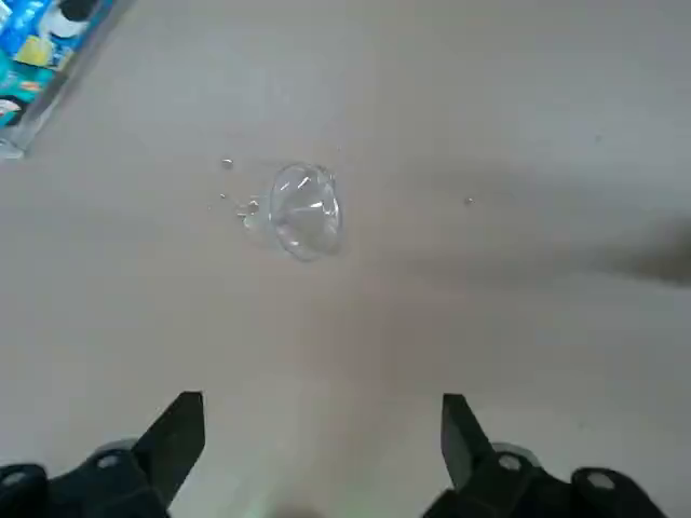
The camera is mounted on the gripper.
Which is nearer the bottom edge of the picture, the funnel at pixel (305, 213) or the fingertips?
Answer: The fingertips.
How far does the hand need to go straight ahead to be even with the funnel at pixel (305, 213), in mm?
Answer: 382 millimeters.
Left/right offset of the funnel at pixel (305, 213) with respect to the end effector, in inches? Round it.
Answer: 2 inches to the left.
